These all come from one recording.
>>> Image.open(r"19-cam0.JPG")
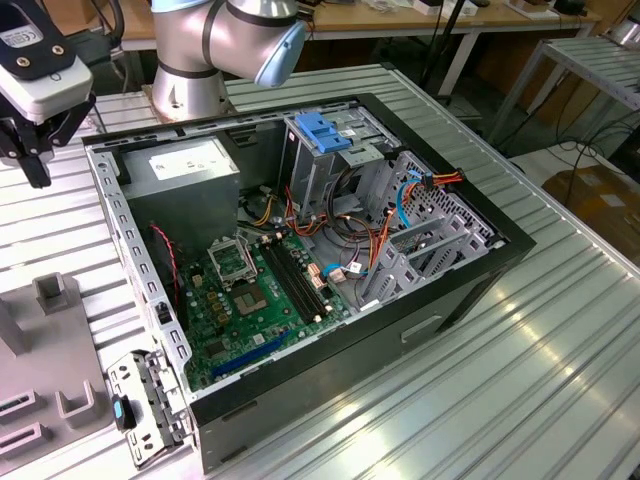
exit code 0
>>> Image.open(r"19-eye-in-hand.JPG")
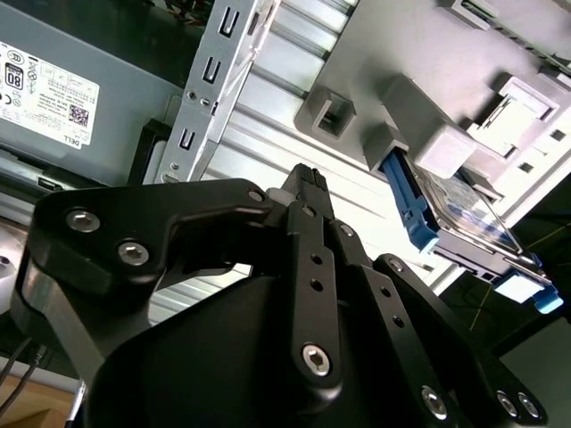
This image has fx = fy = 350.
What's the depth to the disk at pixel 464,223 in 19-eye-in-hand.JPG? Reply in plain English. Along the camera's viewing axis, the disk at pixel 464,223 in 19-eye-in-hand.JPG is 0.246 m out.
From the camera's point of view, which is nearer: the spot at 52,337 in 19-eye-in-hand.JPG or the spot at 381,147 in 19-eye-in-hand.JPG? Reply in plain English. When the spot at 52,337 in 19-eye-in-hand.JPG and the spot at 381,147 in 19-eye-in-hand.JPG are compared by distance to the camera, the closer is the spot at 52,337 in 19-eye-in-hand.JPG.
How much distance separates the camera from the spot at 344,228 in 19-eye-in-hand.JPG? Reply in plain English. The distance between the camera and the spot at 344,228 in 19-eye-in-hand.JPG comes out to 0.129 m.
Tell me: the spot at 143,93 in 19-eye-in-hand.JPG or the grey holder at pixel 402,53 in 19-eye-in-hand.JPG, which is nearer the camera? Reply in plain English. In the depth comparison of the spot at 143,93 in 19-eye-in-hand.JPG and the grey holder at pixel 402,53 in 19-eye-in-hand.JPG, the closer one is the spot at 143,93 in 19-eye-in-hand.JPG.
